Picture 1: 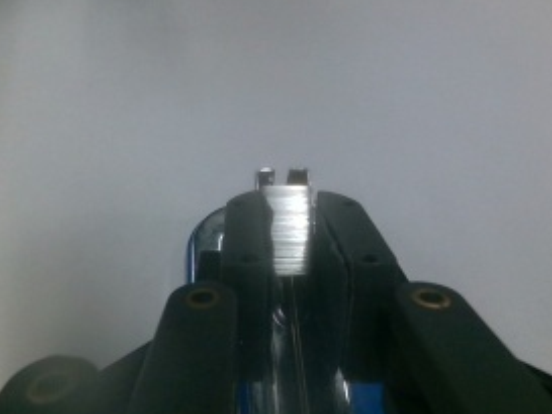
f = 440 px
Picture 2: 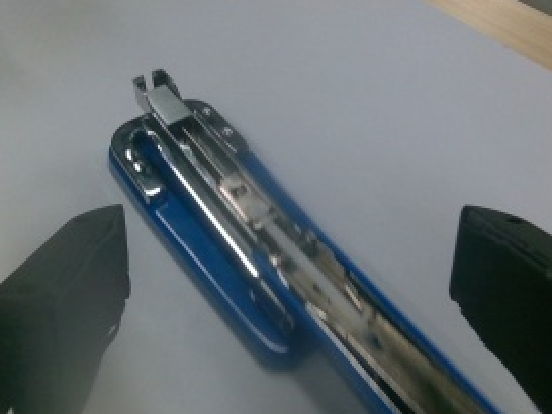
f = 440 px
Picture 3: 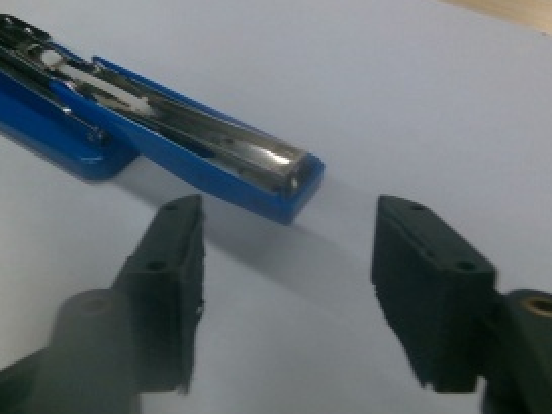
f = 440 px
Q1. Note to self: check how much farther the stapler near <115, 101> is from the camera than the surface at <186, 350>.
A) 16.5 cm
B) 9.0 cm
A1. B)

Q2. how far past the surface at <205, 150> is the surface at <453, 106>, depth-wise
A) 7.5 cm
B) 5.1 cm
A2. A)

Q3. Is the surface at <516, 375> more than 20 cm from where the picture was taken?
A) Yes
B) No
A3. B)

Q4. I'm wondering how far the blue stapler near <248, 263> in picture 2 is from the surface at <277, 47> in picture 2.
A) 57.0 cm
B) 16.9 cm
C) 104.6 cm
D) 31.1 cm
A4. B)

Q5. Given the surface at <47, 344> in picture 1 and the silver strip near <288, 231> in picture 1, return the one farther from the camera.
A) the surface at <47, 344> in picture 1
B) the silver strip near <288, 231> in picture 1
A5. A)

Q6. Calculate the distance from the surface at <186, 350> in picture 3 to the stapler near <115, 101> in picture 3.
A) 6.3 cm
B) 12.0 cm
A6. B)

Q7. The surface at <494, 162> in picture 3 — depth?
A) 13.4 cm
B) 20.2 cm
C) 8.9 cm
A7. B)

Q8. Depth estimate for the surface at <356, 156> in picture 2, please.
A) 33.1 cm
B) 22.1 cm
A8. B)

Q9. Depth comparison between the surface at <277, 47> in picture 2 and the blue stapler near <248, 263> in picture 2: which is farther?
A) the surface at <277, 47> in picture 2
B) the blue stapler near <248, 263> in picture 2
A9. A)

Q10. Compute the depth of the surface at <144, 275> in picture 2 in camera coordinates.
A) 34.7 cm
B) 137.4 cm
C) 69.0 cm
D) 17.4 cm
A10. D)

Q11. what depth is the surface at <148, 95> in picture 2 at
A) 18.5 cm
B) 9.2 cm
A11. A)

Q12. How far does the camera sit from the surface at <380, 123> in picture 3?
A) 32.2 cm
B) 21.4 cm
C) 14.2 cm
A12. B)

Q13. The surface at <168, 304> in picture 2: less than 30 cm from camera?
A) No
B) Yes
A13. B)

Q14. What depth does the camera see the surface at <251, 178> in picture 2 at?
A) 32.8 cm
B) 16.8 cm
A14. B)

